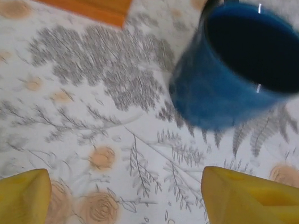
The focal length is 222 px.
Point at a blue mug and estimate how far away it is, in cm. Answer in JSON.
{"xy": [241, 67], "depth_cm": 20.1}
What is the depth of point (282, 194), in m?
0.07
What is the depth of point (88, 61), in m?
0.23
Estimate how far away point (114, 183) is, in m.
0.18
